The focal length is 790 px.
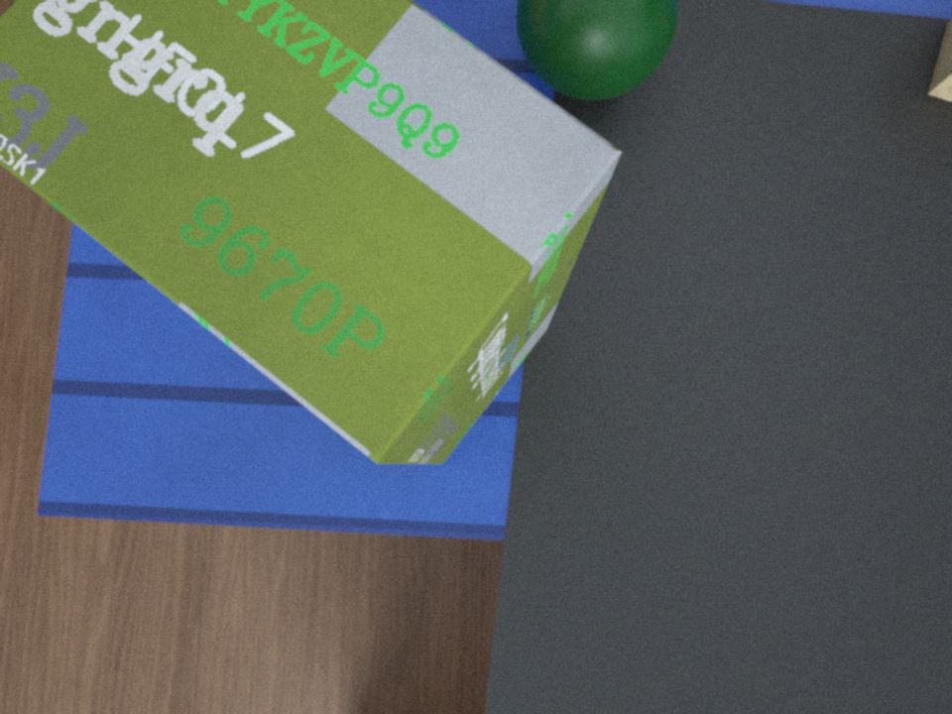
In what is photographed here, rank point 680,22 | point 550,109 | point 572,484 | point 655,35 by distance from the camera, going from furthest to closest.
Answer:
point 680,22 → point 572,484 → point 655,35 → point 550,109

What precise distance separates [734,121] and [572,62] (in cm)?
7.7

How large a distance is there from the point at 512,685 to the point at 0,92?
0.236 meters

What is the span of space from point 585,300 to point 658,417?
0.051 metres

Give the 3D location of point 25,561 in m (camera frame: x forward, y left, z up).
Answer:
(1.130, 0.645, -0.293)

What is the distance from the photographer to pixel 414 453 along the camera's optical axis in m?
0.161

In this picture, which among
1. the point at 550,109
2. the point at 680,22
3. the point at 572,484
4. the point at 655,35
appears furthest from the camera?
the point at 680,22

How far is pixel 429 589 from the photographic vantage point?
1.115 metres

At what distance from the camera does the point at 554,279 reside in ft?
0.576

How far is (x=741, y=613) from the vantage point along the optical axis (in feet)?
0.916

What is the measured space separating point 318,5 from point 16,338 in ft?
4.052

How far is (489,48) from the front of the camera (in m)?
0.311

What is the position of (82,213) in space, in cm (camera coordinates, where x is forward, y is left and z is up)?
(12.5, 6.2, 2.3)

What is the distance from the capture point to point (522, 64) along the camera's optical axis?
30.9 centimetres

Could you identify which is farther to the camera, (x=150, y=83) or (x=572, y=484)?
(x=572, y=484)

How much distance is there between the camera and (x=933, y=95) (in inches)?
11.91

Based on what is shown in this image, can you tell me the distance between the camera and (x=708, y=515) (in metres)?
0.284

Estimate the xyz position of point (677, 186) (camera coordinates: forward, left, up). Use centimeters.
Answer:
(30.1, -7.7, 6.5)

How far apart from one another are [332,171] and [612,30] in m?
0.166

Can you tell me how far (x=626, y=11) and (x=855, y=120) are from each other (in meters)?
0.111

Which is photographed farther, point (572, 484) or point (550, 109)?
point (572, 484)

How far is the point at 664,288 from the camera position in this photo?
0.970 feet
